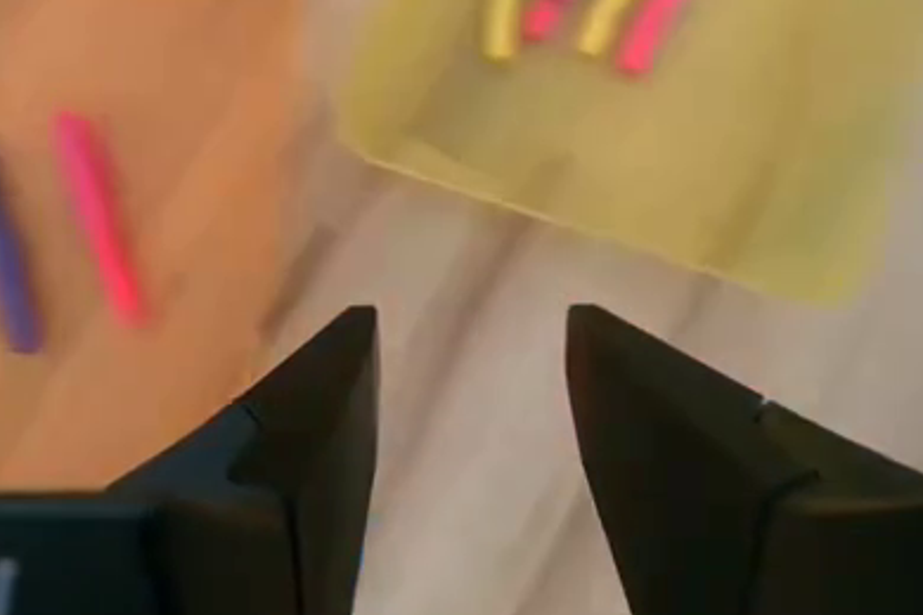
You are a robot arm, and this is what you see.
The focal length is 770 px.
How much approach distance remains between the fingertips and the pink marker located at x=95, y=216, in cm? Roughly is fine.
18
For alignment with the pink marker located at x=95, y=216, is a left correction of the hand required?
Yep.
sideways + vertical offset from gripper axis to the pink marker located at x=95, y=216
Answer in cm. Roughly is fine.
13 to the left, 5 down
